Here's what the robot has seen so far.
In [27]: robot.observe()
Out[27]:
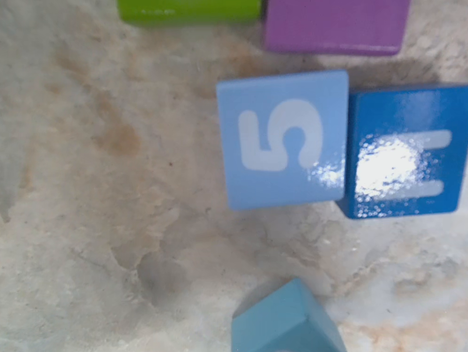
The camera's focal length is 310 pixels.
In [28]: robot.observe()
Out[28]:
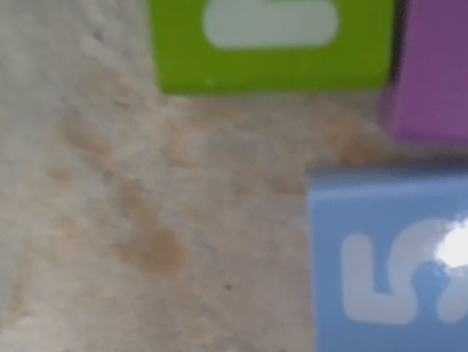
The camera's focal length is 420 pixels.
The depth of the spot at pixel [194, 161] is 0.073 m.
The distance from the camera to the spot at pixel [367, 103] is 0.066 m.
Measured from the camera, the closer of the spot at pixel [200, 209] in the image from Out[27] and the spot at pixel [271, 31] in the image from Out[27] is the spot at pixel [271, 31] in the image from Out[27].
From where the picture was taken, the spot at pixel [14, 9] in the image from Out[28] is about 0.074 m away.
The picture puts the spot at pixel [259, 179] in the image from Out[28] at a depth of 0.072 m.
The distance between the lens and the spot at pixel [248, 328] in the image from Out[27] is 0.096 m.
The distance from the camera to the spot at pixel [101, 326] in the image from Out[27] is 0.107 m.
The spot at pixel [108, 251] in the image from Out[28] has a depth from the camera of 0.080 m.
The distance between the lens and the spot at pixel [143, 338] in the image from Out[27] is 0.109 m.
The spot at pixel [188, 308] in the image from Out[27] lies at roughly 0.105 m from the camera.
